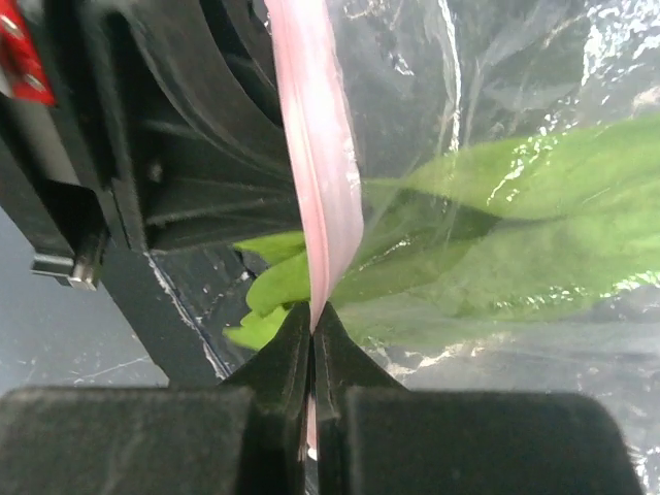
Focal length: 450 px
- Estimate the camera's range to the zipper strip seen at <319, 155>. (in centimeters) Just the number.
= 12.9
- Estimate the camera's range to the leaves seen at <551, 227>. (in centimeters) Just the number.
= 23.0
- Estimate the camera's range to the surface at <627, 277>. (in centimeters) Just the number.
= 22.1
- Estimate the camera's range to the surface at <368, 34>. (in centimeters) Just the number.
= 26.3
